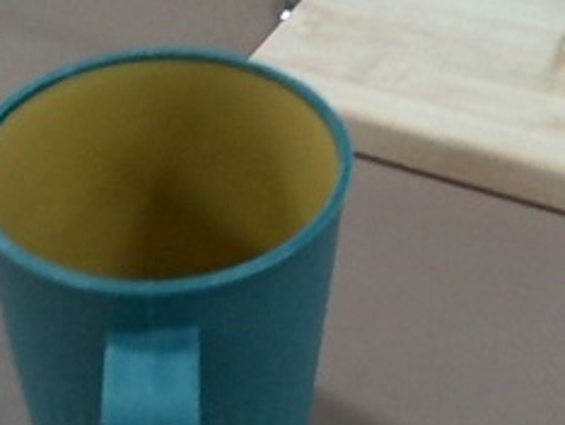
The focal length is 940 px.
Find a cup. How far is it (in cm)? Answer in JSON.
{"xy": [153, 191], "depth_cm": 25.2}
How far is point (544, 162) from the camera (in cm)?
32.0
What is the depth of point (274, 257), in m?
0.178
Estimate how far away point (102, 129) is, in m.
0.238
